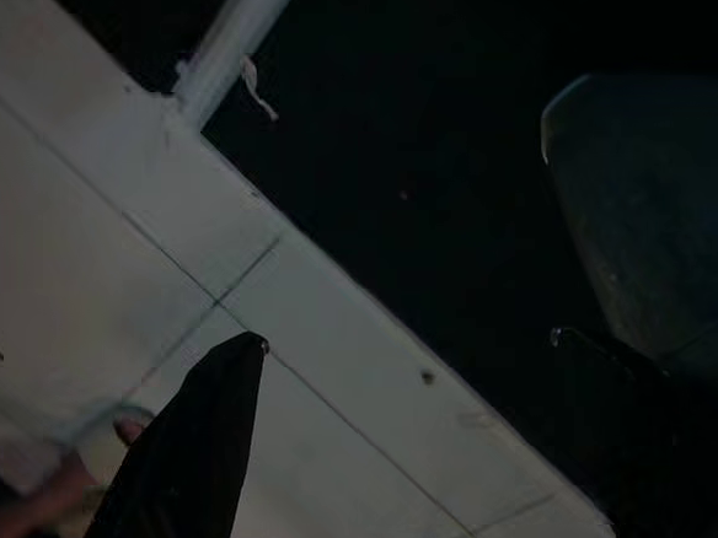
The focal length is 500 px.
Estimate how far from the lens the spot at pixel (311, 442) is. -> 35.0 in.
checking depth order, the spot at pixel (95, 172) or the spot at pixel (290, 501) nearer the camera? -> The spot at pixel (95, 172).
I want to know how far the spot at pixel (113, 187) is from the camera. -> 30.4 in.
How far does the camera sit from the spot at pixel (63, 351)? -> 35.6 in.
